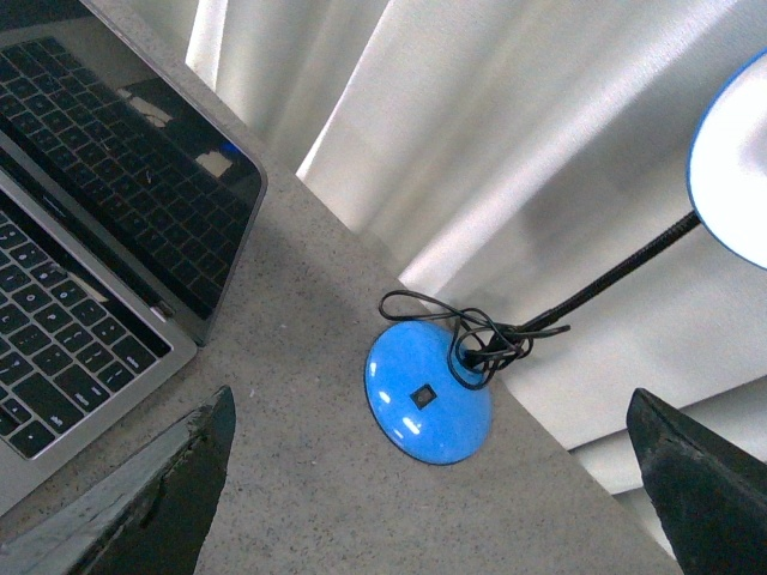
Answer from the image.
Q: If this photo were rotated 90 degrees counterclockwise, would the laptop at <142, 296> be above or below the blue desk lamp at <427, 377>?
A: below
Q: Would it be wrong to deny that the blue desk lamp at <427, 377> is to the right of the laptop at <142, 296>, from the camera's perspective?
A: yes
